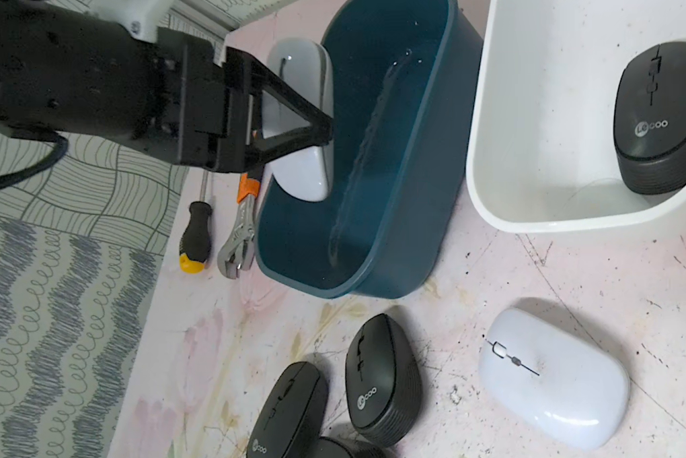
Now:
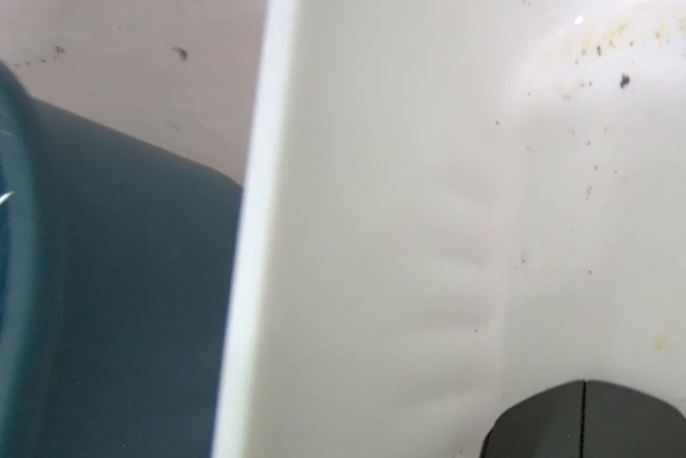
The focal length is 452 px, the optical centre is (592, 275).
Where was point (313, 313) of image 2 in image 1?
[498, 26]
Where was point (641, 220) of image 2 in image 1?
[598, 27]
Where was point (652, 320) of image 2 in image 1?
[599, 56]
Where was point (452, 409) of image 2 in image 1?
[532, 88]
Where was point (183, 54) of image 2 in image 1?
hidden
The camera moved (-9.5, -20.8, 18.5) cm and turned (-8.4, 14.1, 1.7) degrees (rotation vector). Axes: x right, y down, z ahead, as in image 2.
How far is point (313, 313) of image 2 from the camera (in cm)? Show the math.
Same point in image 1: (498, 26)
Lens distortion: small, but non-square pixels can throw off triangulation
Depth by eye: about 7.8 cm
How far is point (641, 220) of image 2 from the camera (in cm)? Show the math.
Same point in image 1: (598, 27)
Lens distortion: small, but non-square pixels can throw off triangulation
Depth by eye: about 11.8 cm
